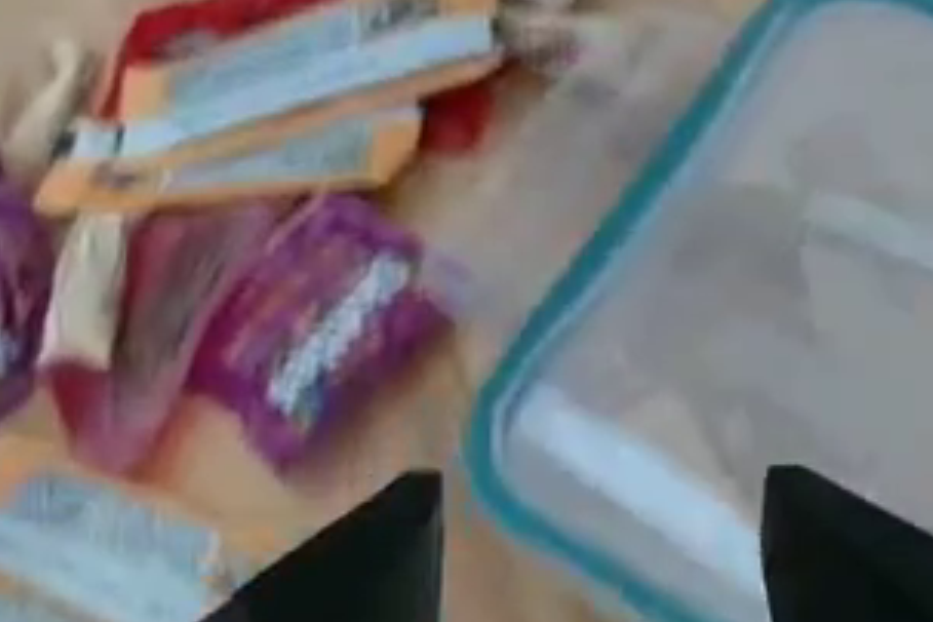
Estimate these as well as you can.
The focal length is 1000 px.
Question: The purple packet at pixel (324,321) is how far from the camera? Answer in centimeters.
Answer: 31 cm

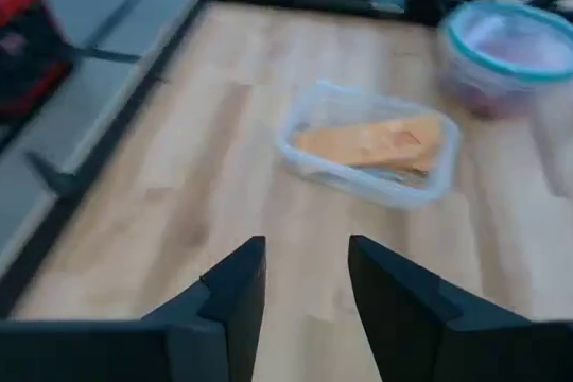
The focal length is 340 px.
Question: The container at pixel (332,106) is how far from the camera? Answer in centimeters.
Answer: 45 cm

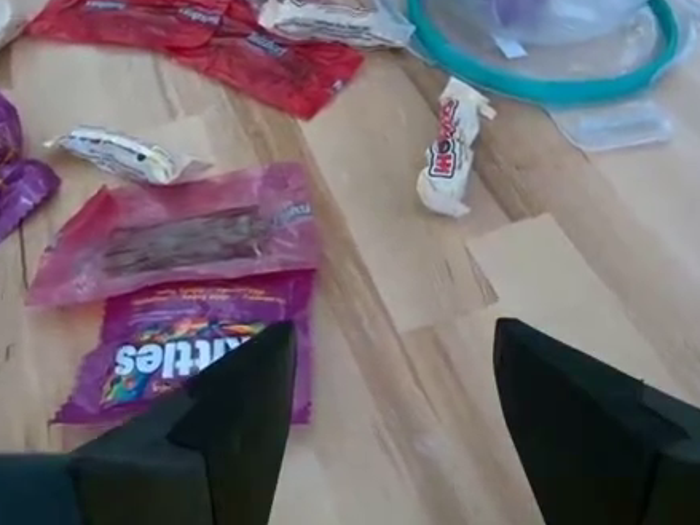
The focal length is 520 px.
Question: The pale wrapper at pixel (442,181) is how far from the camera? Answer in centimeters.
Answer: 22 cm

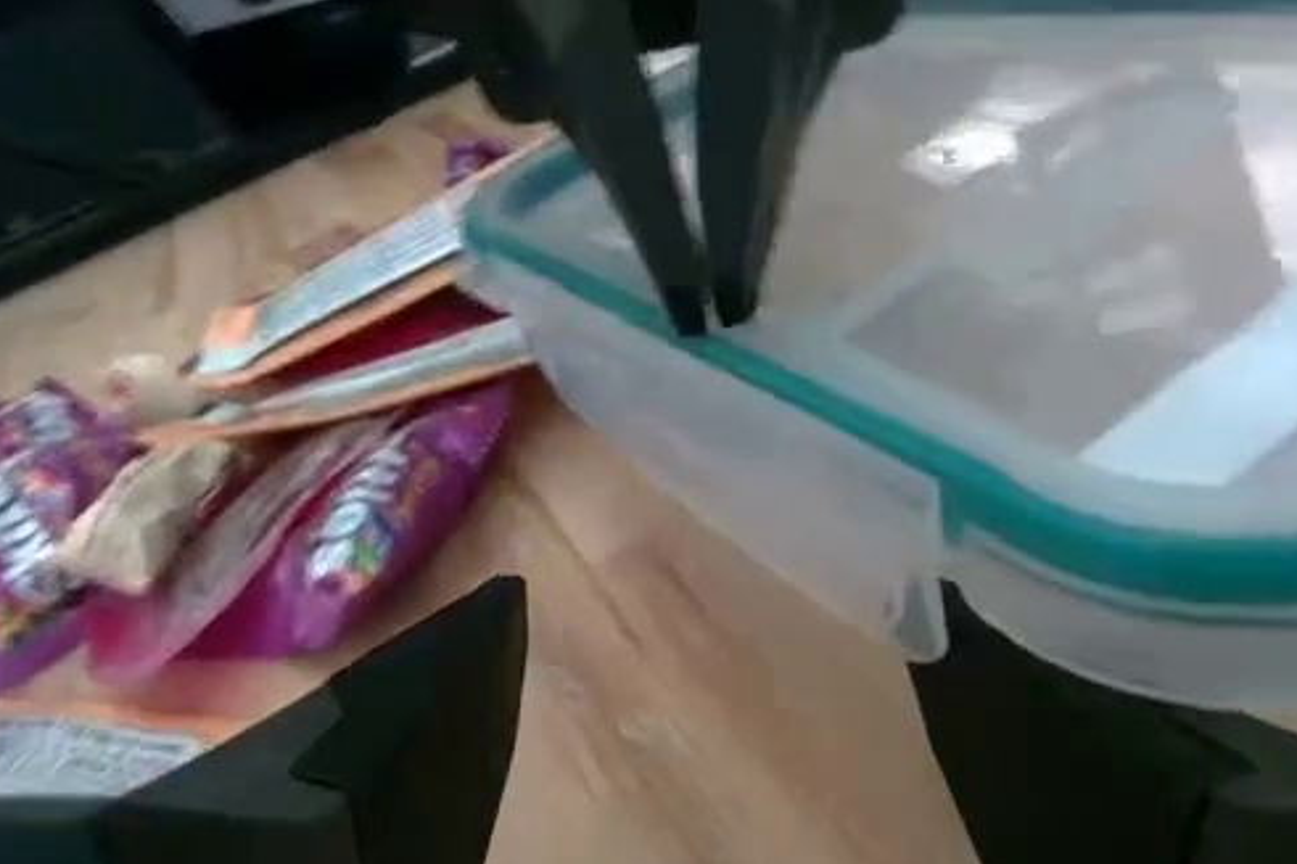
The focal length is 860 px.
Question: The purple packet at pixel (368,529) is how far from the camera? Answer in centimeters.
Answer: 19 cm

